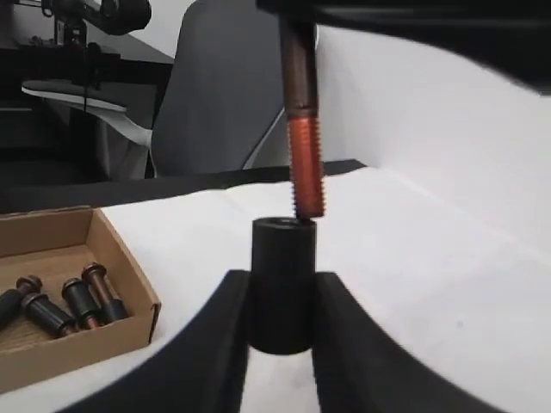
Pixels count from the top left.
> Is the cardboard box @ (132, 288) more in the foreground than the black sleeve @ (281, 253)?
No
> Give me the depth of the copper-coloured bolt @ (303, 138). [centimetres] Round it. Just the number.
10
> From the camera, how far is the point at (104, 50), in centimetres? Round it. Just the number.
121
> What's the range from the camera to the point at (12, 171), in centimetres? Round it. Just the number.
187
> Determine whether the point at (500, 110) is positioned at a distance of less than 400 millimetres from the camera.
No
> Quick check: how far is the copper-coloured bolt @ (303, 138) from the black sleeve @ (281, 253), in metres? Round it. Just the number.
0.03
